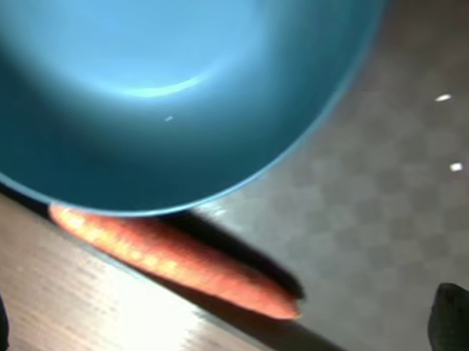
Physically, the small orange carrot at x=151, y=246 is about 0.131 m in length.
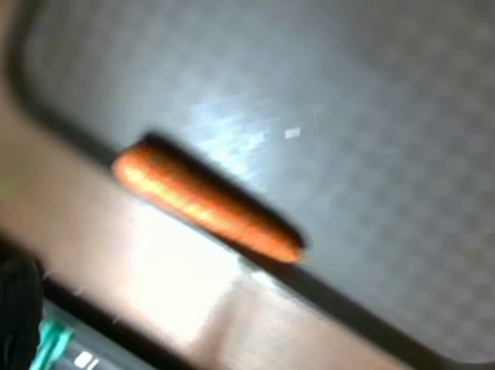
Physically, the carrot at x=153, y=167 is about 0.135 m in length.
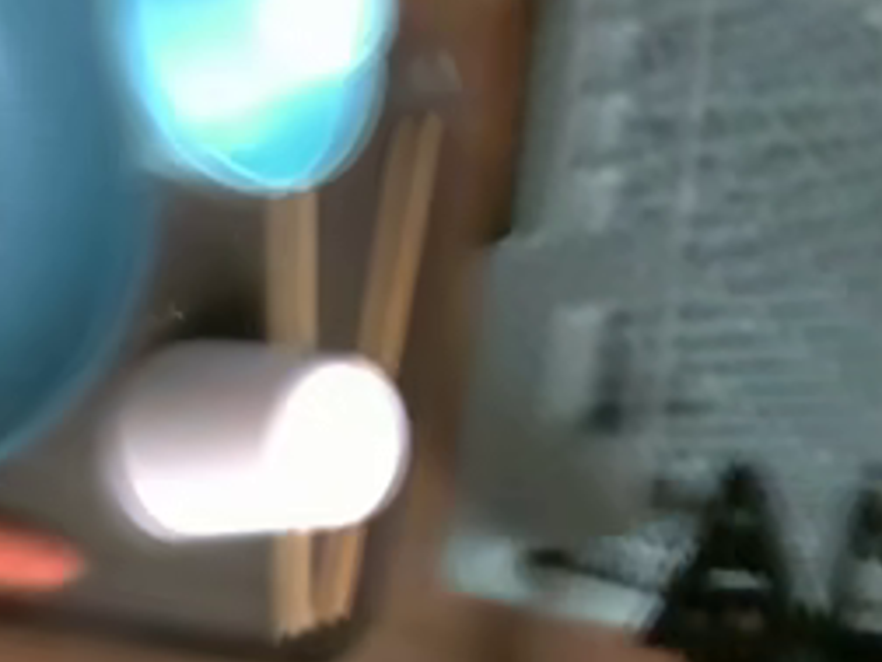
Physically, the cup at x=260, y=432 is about 0.112 m in length.
